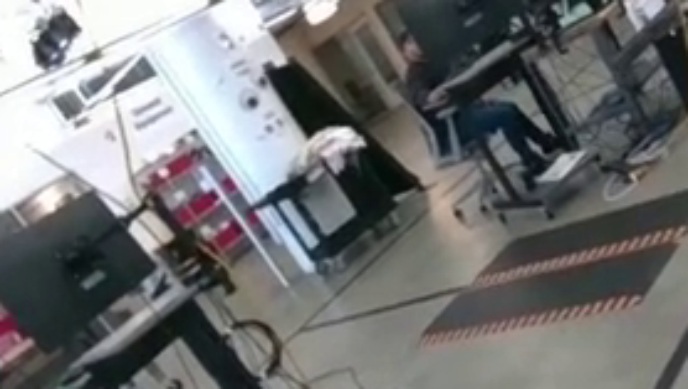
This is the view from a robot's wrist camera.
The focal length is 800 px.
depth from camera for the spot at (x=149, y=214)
3877 mm
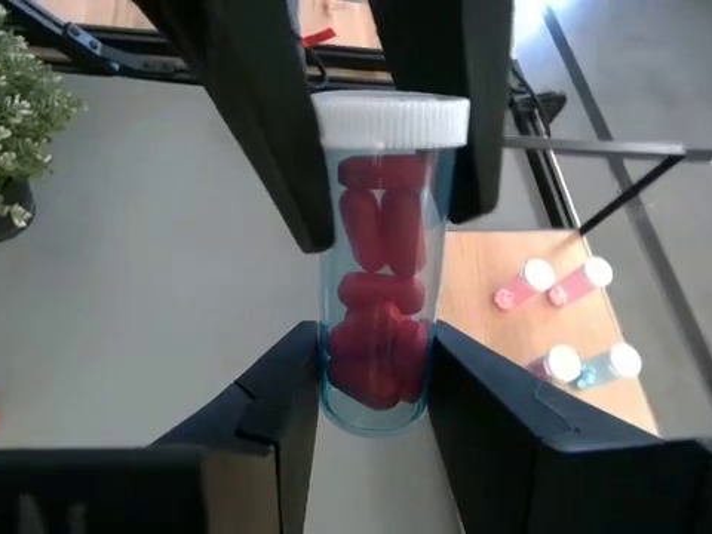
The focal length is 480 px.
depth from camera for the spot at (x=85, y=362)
390 mm
